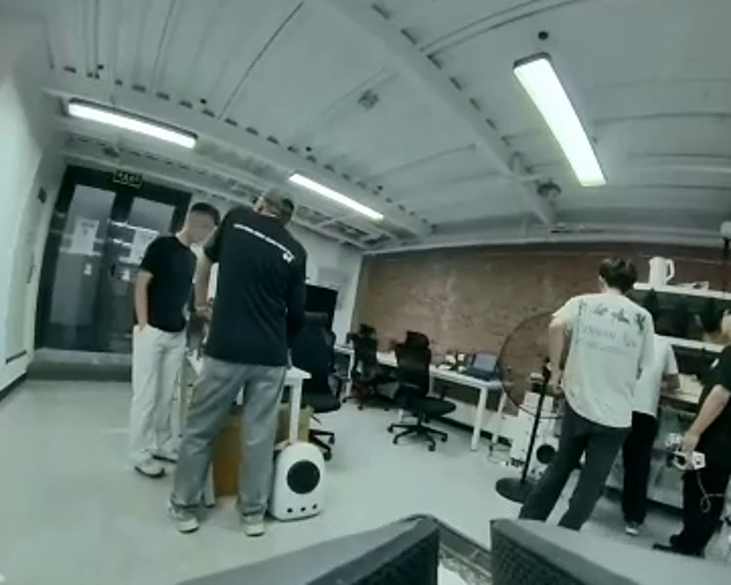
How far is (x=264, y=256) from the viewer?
1.40 metres

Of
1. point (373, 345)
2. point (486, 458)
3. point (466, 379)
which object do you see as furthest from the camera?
point (373, 345)

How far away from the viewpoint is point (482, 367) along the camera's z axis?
323.6 centimetres

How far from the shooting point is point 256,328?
4.469 ft

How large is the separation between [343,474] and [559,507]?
168.5 centimetres

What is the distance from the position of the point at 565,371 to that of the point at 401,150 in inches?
107.24

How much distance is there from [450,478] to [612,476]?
1394mm

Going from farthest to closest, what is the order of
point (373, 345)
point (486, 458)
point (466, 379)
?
point (373, 345) > point (466, 379) > point (486, 458)

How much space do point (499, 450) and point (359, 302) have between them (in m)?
3.78

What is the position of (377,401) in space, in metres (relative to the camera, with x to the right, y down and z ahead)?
(0.138, 1.682, 4.605)

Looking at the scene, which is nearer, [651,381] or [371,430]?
[651,381]

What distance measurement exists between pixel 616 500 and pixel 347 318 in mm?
5067

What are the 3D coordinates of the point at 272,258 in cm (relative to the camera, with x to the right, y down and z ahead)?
(-40.8, -15.6, 141.9)

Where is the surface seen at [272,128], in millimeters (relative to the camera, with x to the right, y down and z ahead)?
(-1012, -1705, 3252)

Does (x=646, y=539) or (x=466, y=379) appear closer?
(x=646, y=539)

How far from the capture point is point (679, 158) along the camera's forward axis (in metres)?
1.63

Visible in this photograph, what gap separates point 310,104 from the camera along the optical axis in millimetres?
2754

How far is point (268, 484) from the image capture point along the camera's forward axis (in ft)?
4.40

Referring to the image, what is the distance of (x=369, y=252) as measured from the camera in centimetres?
583.3

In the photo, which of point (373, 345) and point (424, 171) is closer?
point (424, 171)

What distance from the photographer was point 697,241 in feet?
6.46

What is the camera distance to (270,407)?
1381 mm

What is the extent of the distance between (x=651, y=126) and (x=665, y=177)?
26.84 inches
